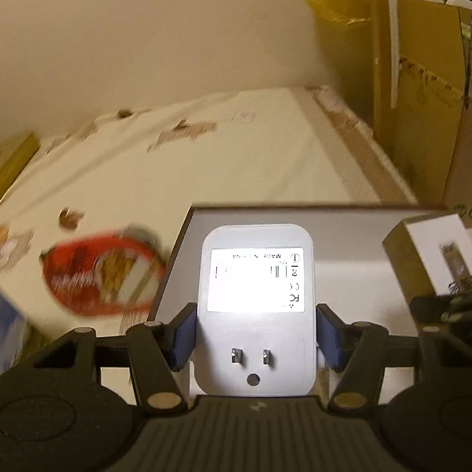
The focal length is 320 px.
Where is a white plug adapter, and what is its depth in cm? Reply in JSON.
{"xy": [257, 303], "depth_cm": 13.8}
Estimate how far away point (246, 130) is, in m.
0.787
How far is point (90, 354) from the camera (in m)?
0.075
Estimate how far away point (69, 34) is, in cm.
74.5
